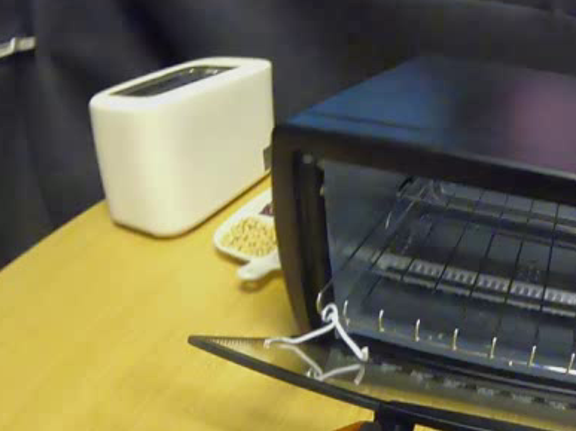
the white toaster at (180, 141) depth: 46.0 cm
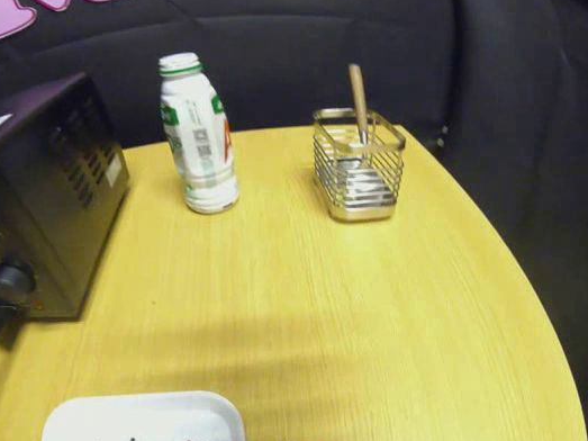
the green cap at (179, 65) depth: 31.1 cm
